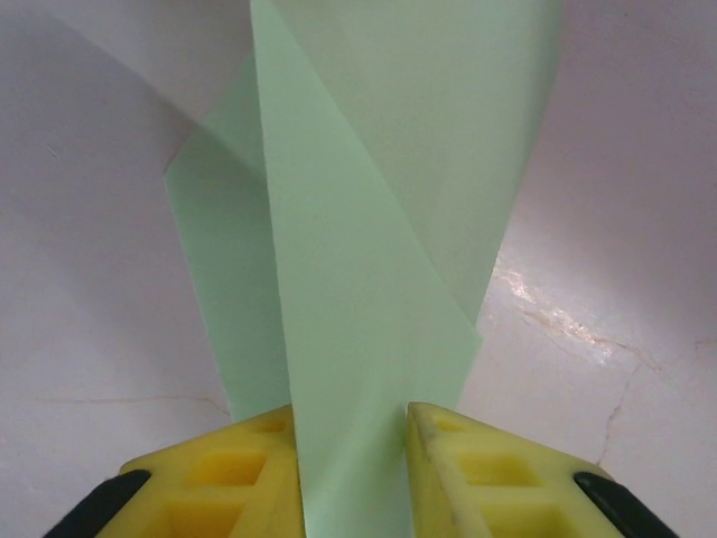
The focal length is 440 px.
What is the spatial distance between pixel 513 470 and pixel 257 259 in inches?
3.14

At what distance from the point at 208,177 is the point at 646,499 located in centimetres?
14.8

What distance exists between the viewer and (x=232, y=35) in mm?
144

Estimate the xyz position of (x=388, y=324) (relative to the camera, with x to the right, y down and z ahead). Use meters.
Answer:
(0.009, 0.015, 0.119)

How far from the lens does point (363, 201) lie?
12.9cm

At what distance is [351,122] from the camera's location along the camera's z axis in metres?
0.137

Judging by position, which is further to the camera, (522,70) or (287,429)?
(522,70)

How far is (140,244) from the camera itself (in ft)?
0.391

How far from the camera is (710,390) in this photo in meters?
0.127

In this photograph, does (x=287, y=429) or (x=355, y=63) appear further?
(x=355, y=63)

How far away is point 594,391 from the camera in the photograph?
123 millimetres

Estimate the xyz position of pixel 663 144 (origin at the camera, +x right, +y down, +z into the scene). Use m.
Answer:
(0.108, -0.044, 0.153)

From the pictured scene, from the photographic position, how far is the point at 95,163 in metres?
0.125

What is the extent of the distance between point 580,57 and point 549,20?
19mm

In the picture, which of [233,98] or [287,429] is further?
[233,98]

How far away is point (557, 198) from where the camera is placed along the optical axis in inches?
5.53

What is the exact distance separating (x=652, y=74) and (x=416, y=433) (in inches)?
6.48
